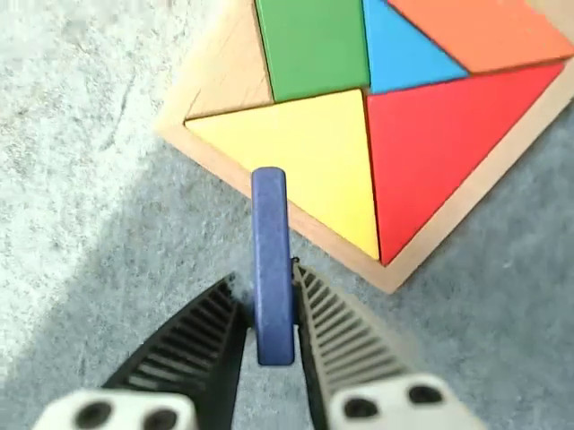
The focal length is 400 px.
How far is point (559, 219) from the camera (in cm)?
16.8
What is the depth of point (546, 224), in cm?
16.9
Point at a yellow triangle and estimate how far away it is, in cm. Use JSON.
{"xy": [305, 152], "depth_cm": 15.7}
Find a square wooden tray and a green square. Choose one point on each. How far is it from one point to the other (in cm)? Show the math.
Square wooden tray: pixel (216, 159), depth ≈ 16.1 cm
Green square: pixel (314, 46), depth ≈ 14.2 cm
Gap in the image plane ≈ 5.3 cm
Depth gap = 16.1 − 14.2 = 1.9 cm
Straight-line distance = √(gap in the image plane² + depth gap²) = √(5.3² + 1.9²) = 5.6 cm
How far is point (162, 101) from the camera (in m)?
0.164
